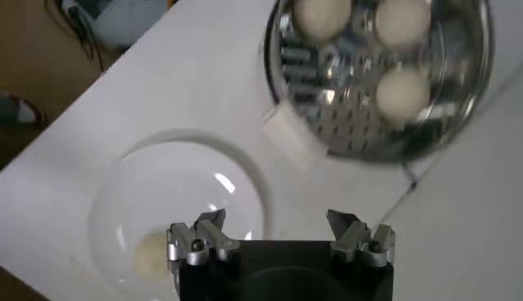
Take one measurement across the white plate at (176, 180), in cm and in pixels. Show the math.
Physical size ≈ 31.5 cm
Edge pixels: (97, 266), (238, 165)
Size in the image = √((238 − 97)² + (266 − 165)²) = 173 px
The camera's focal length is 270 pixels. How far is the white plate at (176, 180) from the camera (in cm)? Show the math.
Distance from the camera = focal length × physical size ÷ size in the image = 270 × 31.5 ÷ 173 = 49.2 cm
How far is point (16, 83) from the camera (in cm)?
104.8
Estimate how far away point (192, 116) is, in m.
0.492
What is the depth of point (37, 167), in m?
0.453
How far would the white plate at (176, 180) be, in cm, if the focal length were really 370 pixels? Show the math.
Distance from the camera = focal length × physical size ÷ size in the image = 370 × 31.5 ÷ 173 = 67.4 cm
